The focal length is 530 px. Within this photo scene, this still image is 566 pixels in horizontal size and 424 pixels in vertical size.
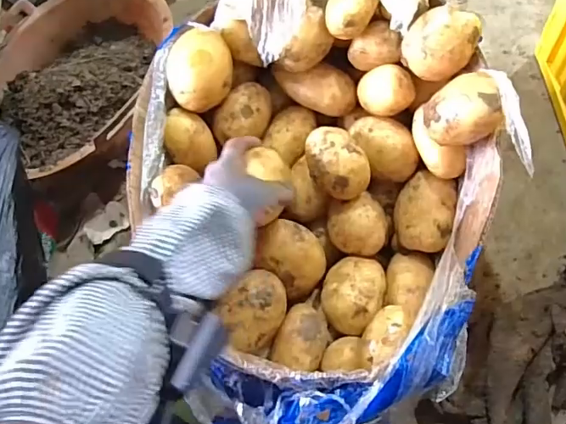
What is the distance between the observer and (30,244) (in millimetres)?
623

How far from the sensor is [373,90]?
586 millimetres

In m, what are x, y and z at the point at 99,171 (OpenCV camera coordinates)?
(-0.320, -0.074, 0.870)

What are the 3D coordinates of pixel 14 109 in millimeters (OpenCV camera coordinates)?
(-506, -198, 876)

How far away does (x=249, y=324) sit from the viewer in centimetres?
54.1

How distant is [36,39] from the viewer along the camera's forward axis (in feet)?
3.023

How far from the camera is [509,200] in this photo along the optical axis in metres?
0.752

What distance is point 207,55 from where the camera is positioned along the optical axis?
1.831 feet

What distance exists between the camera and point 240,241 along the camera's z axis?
0.432m

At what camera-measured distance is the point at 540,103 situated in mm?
794

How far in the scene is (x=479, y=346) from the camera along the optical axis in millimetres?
643
